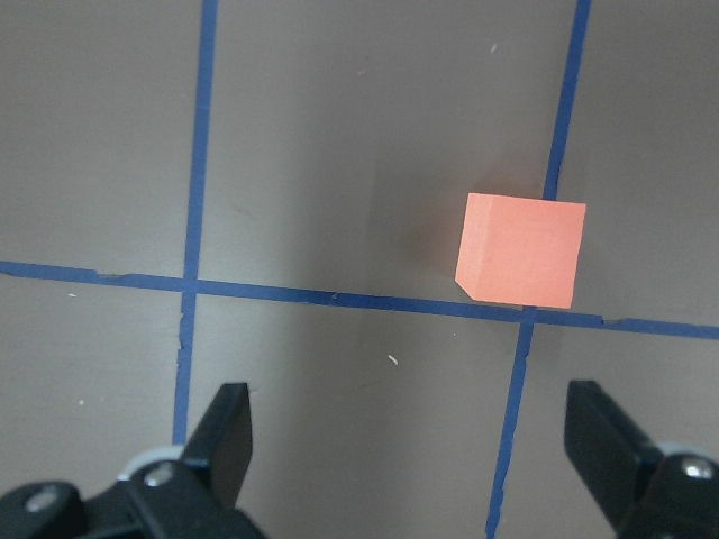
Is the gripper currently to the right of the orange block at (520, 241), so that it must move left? nope
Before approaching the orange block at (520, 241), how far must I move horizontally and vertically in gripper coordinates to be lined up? right: 7.4 centimetres; up: 2.2 centimetres
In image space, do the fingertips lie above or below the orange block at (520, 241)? below
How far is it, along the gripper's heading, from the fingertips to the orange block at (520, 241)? about 15.7 centimetres
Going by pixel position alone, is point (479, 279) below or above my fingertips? above
